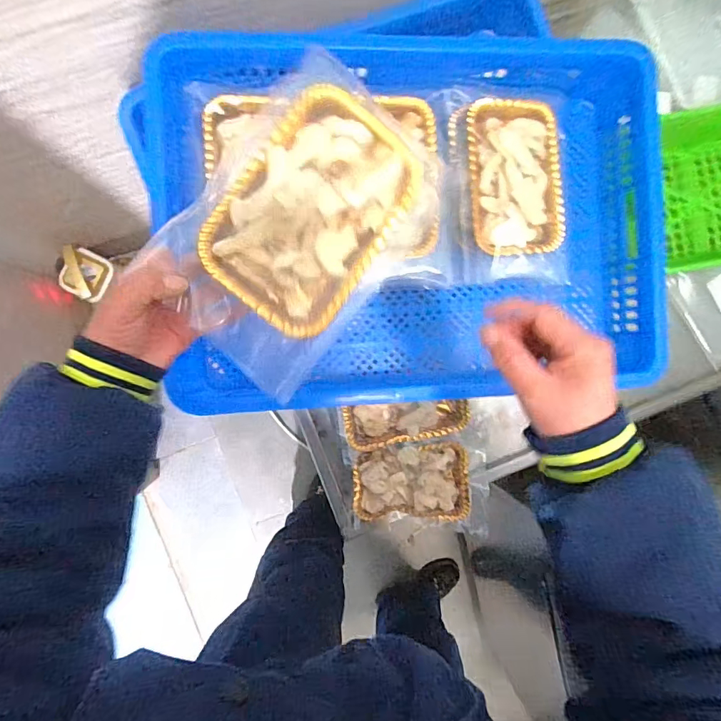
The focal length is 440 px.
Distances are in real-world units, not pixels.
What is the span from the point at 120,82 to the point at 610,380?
2.107ft

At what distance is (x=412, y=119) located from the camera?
1.766 ft

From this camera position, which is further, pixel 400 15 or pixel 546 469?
pixel 400 15

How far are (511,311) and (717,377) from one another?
0.646m

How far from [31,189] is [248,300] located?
0.782 m

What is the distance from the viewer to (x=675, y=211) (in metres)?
0.688

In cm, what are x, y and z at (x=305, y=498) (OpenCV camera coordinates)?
(-14.6, 36.6, 117.4)

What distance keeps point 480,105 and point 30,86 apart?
53.1cm

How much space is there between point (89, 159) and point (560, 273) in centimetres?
72.2

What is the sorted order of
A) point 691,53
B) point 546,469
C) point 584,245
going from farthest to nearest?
point 691,53 → point 584,245 → point 546,469

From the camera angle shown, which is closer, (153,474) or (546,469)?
(546,469)

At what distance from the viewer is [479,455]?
2.251 feet

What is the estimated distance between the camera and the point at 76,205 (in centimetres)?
92.4

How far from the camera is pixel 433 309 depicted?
596 millimetres

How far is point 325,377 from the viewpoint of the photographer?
1.908 ft

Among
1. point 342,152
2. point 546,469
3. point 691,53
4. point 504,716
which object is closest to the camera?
point 546,469

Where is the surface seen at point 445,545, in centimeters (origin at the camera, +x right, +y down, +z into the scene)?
(23.2, 50.3, 120.5)

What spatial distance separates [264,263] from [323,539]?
0.603m

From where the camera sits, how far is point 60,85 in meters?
0.531

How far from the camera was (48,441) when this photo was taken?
301mm

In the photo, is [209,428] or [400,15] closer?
[400,15]

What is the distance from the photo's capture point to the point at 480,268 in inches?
21.79

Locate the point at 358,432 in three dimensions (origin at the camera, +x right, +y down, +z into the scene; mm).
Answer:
(-4, 106, 653)
